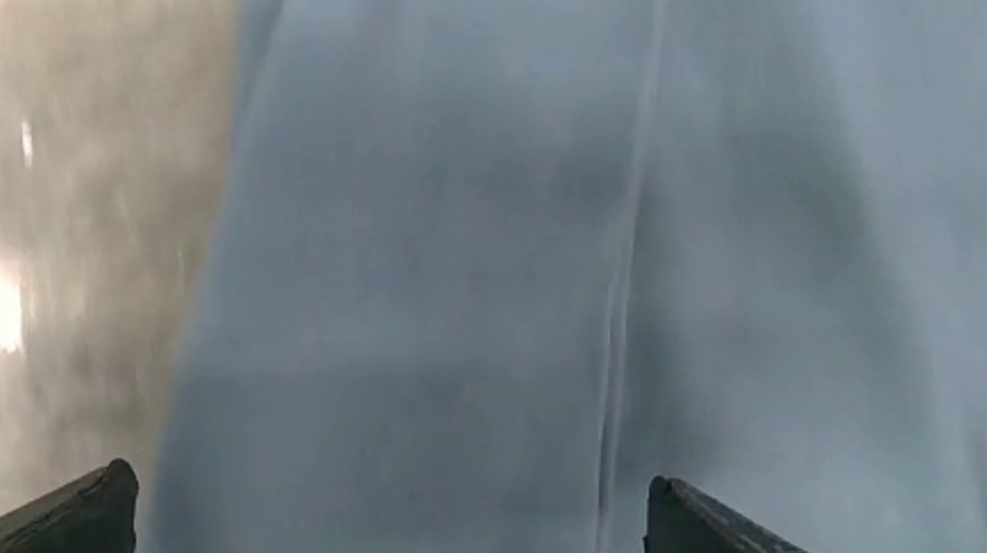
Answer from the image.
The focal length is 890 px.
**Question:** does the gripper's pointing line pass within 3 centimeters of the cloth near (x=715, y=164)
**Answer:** No.

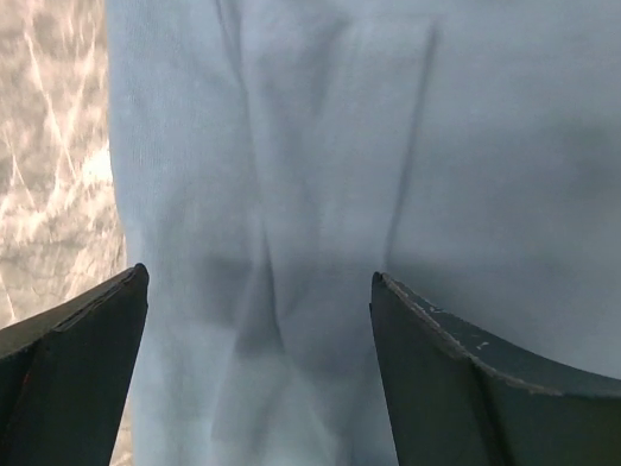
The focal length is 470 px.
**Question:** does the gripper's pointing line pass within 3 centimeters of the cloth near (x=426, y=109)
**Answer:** No.

